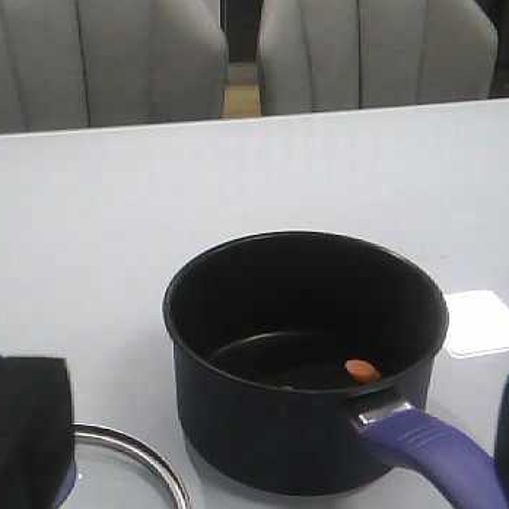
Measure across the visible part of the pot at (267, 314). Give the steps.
Physical span ~ 14.3 cm
Edge pixels: (336, 492), (425, 273)
Apparent span = sqrt((425 - 336)**2 + (492 - 273)**2) = 236 px
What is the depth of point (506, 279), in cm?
61.8
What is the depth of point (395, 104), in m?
1.360
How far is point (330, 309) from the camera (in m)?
0.524
